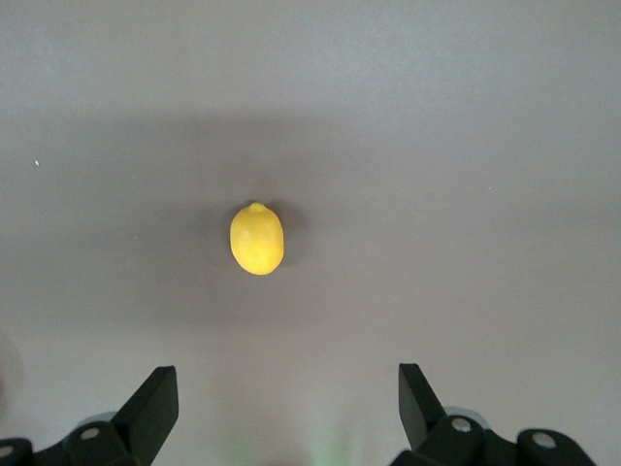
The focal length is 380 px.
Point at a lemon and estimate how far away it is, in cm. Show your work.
Pixel: (257, 237)
Opposite edges: (257, 202), (257, 274)
Apparent size = 274 - 202 = 72 px
Real size ≈ 8.6 cm
Depth = focal length × real size / apparent size = 380 × 8.6 / 72 = 45.4 cm
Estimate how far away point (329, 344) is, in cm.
55.3
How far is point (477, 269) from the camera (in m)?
0.508
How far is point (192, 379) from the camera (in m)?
0.577
